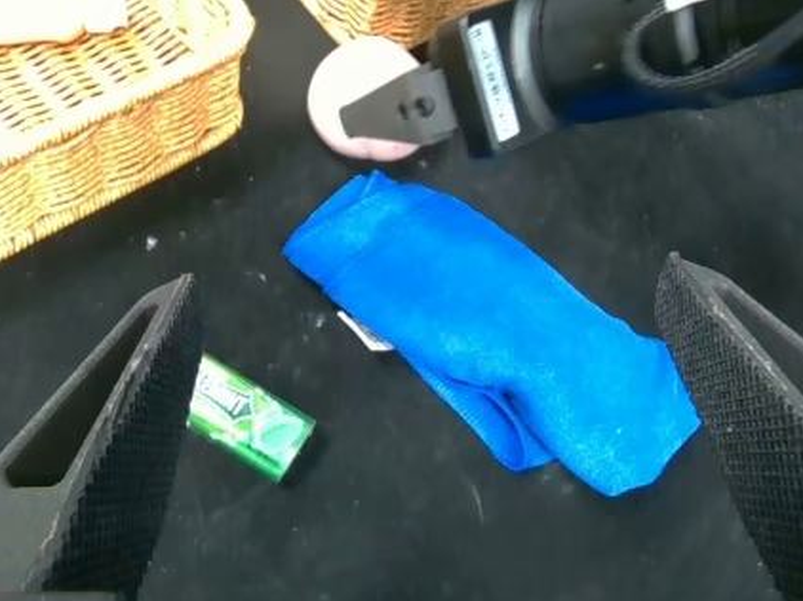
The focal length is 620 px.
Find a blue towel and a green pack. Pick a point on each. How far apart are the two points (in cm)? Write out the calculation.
Blue towel: at (564, 387), depth ≈ 26.4 cm
Green pack: at (242, 417), depth ≈ 26.3 cm
Difference in the image plane ≈ 13.9 cm
Depth difference = 26.4 - 26.3 = 0.1 cm
Straight-line distance = √(difference in the image plane² + depth difference²) = √(13.9² + 0.1²) = 13.9 cm
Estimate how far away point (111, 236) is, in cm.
30.1
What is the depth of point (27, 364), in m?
0.270
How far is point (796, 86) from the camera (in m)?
0.171
